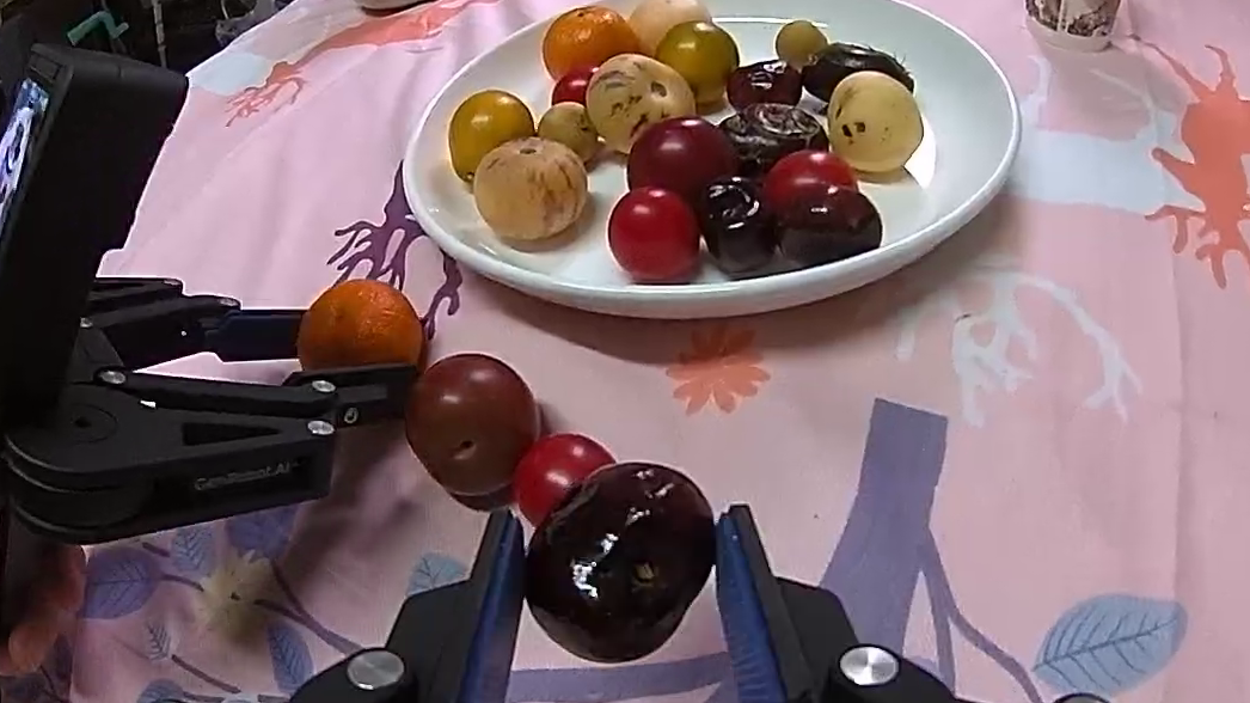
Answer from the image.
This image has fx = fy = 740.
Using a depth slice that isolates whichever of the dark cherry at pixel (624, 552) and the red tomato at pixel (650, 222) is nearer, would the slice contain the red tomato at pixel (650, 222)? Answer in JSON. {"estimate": "no"}
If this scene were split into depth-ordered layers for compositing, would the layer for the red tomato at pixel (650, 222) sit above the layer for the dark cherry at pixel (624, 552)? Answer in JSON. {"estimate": "no"}
